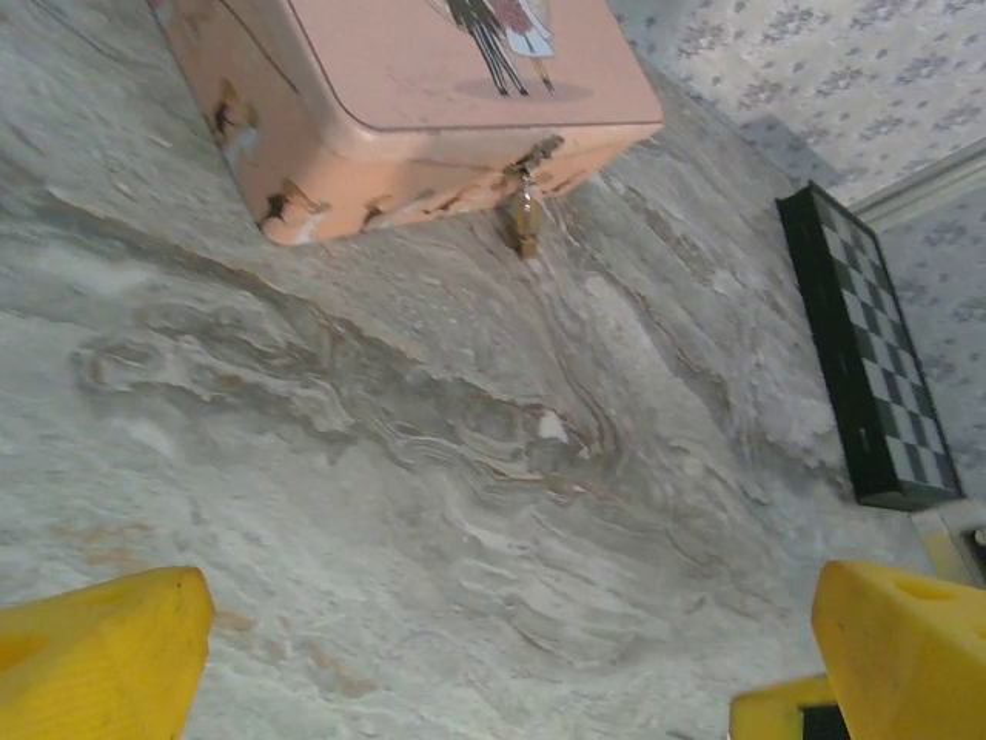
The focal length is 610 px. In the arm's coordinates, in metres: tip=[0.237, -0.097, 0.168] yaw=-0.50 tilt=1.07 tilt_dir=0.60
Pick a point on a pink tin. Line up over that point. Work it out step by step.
Pink tin: pixel (361, 114)
Going straight down, the gripper lands at: (214, 631)
Error right in the image ≈ -0.008 m (measured parallel to the ground, though from here the point appears right of the landing spot)
Error up in the image ≈ 0.163 m
Image right, in the arm's axes = (cos(yaw), sin(yaw)) = (cos(-0.50), sin(-0.50)) = (0.878, -0.479)
Image up, in the arm's axes = (-sin(yaw), cos(yaw)) = (0.479, 0.878)
Move = error right × image right + error up × image up = -0.008 × (0.878, -0.479) + 0.163 × (0.479, 0.878) = (0.071, 0.147) m
New position = tip + move = (0.237, -0.097) + (0.071, 0.147) = (0.308, 0.050) m
Length of the move = √(0.071² + 0.147²) = 0.163 m
Already lined up (within 0.02 m)? 0.163 ≥ 0.02, so no
